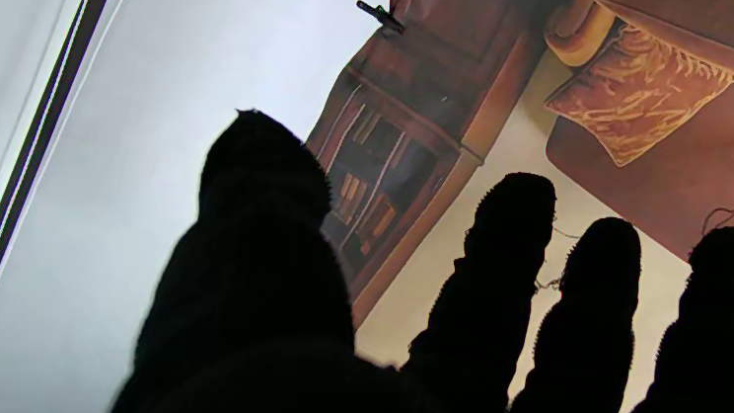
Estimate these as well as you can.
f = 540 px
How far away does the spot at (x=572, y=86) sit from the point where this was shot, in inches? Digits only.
33.1

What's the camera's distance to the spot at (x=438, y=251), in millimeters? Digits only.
1120

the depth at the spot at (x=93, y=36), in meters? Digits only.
1.004

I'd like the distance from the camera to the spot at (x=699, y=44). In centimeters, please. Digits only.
68.3

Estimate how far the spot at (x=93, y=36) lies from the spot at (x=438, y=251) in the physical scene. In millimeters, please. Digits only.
718

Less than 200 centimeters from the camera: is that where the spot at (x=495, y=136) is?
yes

